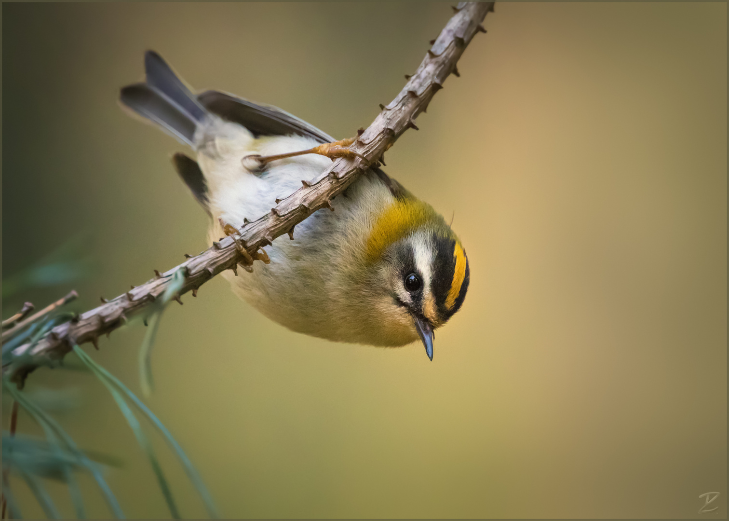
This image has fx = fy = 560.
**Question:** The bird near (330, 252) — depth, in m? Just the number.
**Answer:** 0.123

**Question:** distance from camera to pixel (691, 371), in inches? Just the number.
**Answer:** 7.0

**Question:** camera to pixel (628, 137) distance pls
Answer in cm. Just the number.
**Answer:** 17.4

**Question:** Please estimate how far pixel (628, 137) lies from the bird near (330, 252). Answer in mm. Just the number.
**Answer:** 109

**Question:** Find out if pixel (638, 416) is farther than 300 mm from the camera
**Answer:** no

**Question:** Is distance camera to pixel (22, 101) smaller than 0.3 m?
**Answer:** yes

